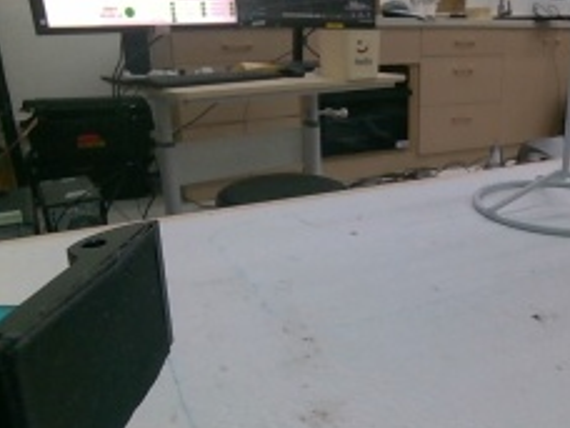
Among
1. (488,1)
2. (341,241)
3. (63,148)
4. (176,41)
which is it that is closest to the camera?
(341,241)

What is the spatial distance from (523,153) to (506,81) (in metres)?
0.722

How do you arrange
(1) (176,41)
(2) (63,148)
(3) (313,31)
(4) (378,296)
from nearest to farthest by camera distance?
(4) (378,296) < (3) (313,31) < (1) (176,41) < (2) (63,148)

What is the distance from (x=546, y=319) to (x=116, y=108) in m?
2.554

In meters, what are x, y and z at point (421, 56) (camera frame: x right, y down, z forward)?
(0.736, -0.848, 2.847)

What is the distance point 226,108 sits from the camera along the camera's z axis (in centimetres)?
259.0

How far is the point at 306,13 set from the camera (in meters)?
1.944

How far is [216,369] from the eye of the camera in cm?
24.0

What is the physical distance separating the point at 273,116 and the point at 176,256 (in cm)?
231.0

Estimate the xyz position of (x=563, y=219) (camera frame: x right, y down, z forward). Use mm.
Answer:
(213, 4, 389)

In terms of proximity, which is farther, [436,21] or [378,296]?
[436,21]

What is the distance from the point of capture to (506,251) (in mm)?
338

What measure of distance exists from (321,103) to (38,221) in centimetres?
158.8

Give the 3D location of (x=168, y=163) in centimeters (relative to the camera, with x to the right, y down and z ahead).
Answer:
(-37.1, -16.4, 185.8)

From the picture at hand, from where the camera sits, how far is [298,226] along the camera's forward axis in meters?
0.407

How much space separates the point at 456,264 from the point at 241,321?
0.137 metres

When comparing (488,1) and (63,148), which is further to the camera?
(488,1)

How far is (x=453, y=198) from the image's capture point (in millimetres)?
448

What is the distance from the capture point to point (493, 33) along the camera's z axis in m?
2.902

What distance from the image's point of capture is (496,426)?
0.614 ft

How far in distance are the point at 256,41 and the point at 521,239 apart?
2388 millimetres

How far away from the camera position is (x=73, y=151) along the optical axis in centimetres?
266.5
